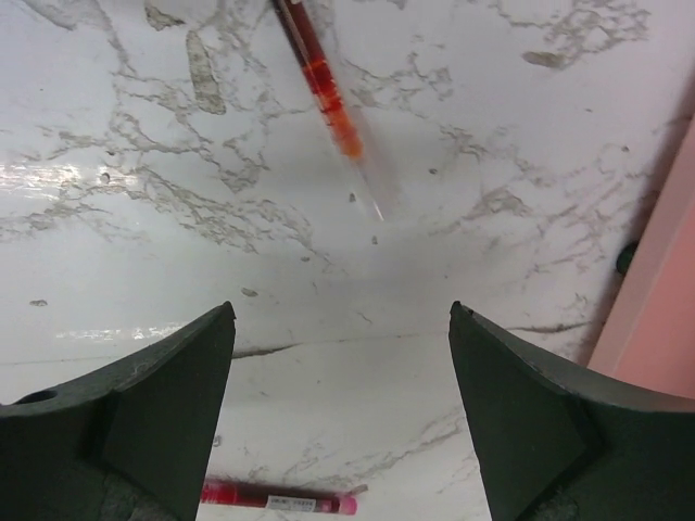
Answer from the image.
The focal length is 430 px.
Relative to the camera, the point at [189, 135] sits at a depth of 6 inches.
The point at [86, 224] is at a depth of 6 inches.
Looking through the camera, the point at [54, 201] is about 6 inches away.
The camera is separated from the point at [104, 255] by 6 inches.
